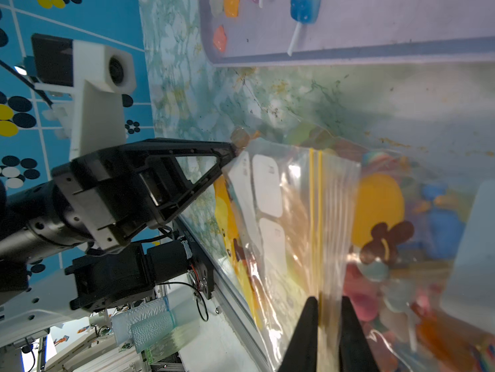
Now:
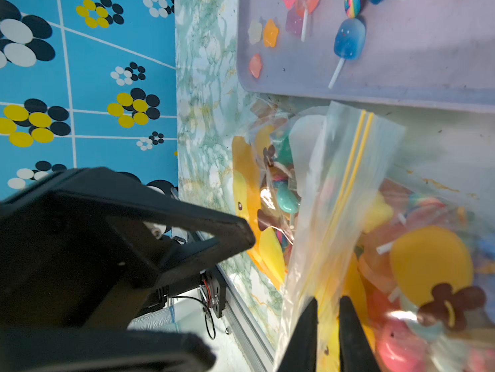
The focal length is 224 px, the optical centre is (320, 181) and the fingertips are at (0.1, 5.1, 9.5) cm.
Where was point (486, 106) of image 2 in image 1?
[426, 56]
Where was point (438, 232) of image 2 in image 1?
[378, 177]
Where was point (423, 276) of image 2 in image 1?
[365, 219]
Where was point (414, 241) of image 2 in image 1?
[359, 188]
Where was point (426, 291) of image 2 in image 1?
[366, 232]
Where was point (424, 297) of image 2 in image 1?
[365, 238]
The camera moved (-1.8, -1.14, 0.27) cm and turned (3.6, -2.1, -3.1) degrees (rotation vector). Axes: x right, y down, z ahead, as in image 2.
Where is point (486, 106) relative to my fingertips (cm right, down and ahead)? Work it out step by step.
Same point in image 1: (426, 56)
Lens distortion: small
Without the rotation = (426, 56) rotated by (-3.6, 2.1, 3.1) degrees = (439, 78)
Shift in x = 439 − 486 = -47 px
Pixels from centre = 439 − 320 = 119 px
Depth = (focal length × move right − pixels from centre × move ahead) / shift = (224 × (-1.8) − 119 × 0.27) / (-47) = (-403.2 − 32.13) / (-47) = -435.33 / (-47) = 9.3 cm
Right of the camera ≈ 6.8 cm
Down from the camera ≈ -2.9 cm
Offset = (right, down, depth) − fingertips = (6.8, -2.9, 9.3) − (0.1, 5.1, 9.5) = (6.7, -8.0, -0.2) cm
Between the fingers? no
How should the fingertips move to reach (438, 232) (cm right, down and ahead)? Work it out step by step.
Same point in image 1: (378, 177)
Lens distortion: small
Without the rotation = (378, 177) rotated by (-3.6, 2.1, 3.1) degrees = (387, 195)
Shift in x = 387 − 438 = -51 px
Pixels from centre = 387 − 320 = 67 px
Depth = (focal length × move right − pixels from centre × move ahead) / shift = (224 × (-1.8) − 67 × 0.27) / (-51) = (-403.2 − 18.09) / (-51) = -421.29 / (-51) = 8.3 cm
Right of the camera ≈ 4.3 cm
Down from the camera ≈ 1.7 cm
Offset = (right, down, depth) − fingertips = (4.3, 1.7, 8.3) − (0.1, 5.1, 9.5) = (4.2, -3.4, -1.2) cm
Between the fingers? no
